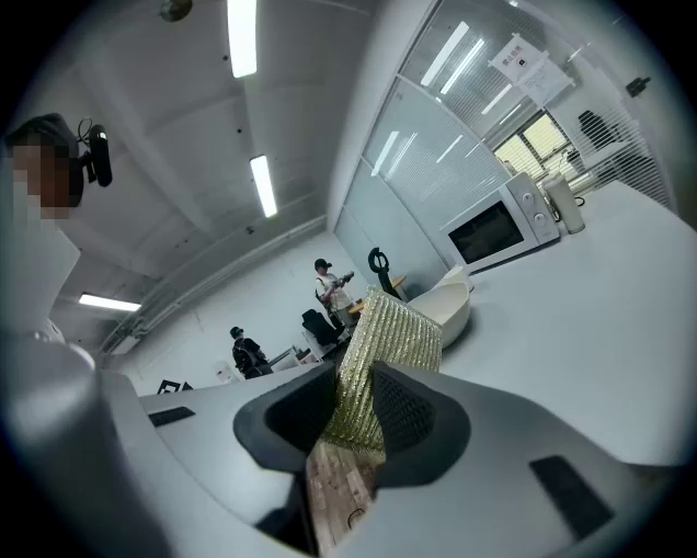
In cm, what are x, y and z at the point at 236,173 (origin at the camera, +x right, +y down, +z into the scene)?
(-184.6, -171.9, 215.3)

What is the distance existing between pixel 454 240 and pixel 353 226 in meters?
2.62

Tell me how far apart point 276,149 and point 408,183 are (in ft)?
7.24

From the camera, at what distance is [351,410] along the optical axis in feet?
0.32

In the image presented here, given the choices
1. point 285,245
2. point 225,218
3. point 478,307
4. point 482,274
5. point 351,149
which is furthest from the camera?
point 285,245

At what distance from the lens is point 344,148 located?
6.898 ft

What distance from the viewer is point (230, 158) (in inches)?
74.49

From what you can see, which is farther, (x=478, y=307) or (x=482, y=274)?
(x=482, y=274)

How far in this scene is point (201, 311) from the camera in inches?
123.47

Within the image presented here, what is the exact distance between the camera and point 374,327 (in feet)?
0.40

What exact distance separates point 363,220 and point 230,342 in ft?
12.27

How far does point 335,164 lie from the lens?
97.24 inches

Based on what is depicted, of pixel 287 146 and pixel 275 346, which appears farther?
pixel 275 346

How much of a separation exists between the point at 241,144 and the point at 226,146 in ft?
0.76

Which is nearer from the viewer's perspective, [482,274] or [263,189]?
[482,274]

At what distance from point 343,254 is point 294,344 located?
231.0 centimetres

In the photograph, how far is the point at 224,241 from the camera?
2.98 m

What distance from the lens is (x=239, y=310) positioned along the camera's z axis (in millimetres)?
3297

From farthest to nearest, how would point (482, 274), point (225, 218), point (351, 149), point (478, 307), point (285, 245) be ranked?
point (285, 245)
point (225, 218)
point (351, 149)
point (482, 274)
point (478, 307)

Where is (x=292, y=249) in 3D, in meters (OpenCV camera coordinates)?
(-1.344, -0.704, 3.805)

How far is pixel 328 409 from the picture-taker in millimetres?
93

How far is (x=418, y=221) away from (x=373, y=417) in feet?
6.74

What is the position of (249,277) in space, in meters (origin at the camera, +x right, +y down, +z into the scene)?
(-2.282, -0.025, 3.499)
